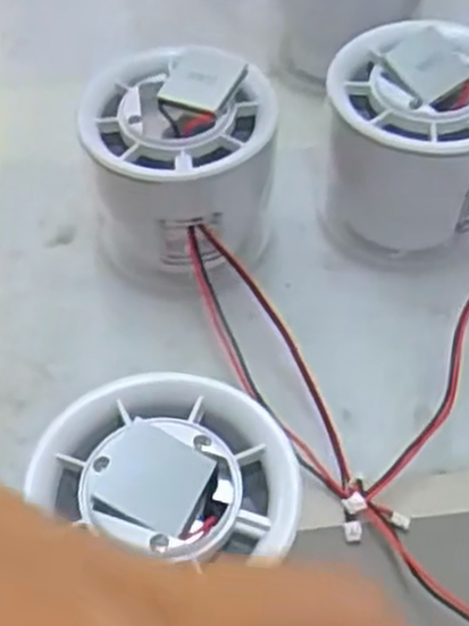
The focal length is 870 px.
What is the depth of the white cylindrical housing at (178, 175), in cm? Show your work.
Endpoints: (174, 47), (174, 277)
Real size: about 7.0 cm
Apparent size = 277 - 47 = 230 px
Distance = focal length * real size / apparent size = 870 * 7.0 / 230 = 26.5 cm
